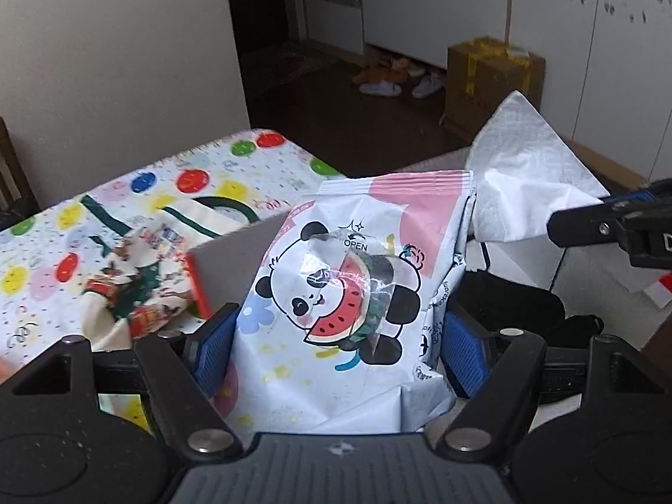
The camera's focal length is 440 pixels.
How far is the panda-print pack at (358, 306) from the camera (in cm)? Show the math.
Actual size ≈ 5.8 cm
Edge pixels: (248, 295), (442, 315)
Size in pixels = √((442 − 248)² + (315 − 295)²) = 195 px
Depth = focal length × actual size ÷ size in pixels = 440 × 5.8 ÷ 195 = 13.1 cm
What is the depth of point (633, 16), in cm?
122.1
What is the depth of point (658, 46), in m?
1.194
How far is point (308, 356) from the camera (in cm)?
11.5
